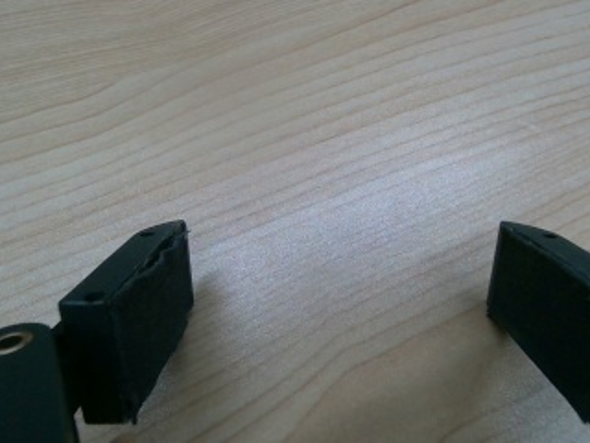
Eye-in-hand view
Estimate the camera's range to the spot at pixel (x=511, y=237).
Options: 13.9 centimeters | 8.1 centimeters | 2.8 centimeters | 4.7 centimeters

8.1 centimeters

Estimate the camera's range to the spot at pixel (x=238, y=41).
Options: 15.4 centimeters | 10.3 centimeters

15.4 centimeters

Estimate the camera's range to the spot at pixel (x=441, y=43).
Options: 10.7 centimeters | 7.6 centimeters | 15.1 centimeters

15.1 centimeters

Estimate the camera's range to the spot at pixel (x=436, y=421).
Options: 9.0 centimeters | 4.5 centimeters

9.0 centimeters

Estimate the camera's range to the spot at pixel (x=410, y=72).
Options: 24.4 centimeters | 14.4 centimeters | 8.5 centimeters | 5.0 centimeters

14.4 centimeters

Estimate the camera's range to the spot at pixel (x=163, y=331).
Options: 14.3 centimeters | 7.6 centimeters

7.6 centimeters

